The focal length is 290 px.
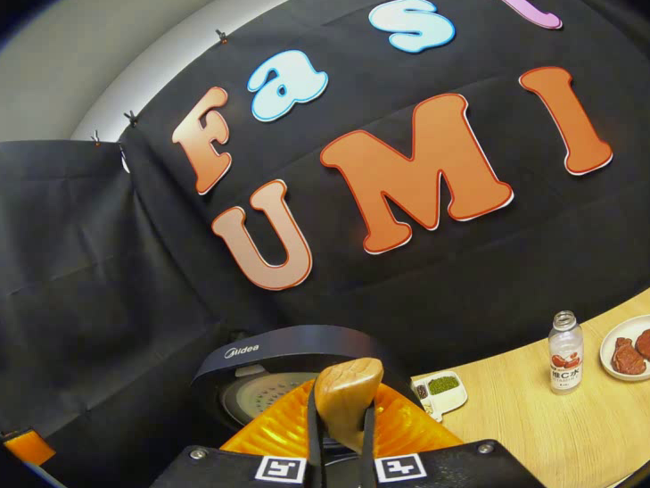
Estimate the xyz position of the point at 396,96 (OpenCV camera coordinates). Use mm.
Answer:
(151, -366, 536)

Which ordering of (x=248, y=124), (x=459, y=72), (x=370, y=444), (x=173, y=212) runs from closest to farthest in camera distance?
(x=370, y=444) < (x=459, y=72) < (x=248, y=124) < (x=173, y=212)

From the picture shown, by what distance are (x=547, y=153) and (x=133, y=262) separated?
4.465 ft

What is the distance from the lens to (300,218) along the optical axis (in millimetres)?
695

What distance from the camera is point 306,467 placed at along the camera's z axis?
5.8 centimetres

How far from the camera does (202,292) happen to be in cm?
89.5

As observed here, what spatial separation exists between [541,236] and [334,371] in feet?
1.920

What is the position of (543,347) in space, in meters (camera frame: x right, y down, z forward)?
(0.485, 0.259, 0.461)

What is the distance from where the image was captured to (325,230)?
2.226ft

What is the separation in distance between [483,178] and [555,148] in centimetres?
19.3

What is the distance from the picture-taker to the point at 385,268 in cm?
63.8

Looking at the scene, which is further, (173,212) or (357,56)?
(173,212)

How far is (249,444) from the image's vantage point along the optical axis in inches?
2.92

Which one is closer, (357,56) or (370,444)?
(370,444)

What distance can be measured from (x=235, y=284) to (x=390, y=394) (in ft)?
2.606

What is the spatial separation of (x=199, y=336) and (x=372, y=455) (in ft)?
3.504

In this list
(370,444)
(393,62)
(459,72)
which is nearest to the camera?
(370,444)

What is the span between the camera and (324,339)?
0.204 meters

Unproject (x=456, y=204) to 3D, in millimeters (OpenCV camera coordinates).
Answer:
(269, -94, 542)

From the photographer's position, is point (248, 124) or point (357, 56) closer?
point (357, 56)

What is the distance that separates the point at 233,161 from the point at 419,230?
53.1 centimetres

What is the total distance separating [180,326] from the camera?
3.185 ft

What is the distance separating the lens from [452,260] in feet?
1.873
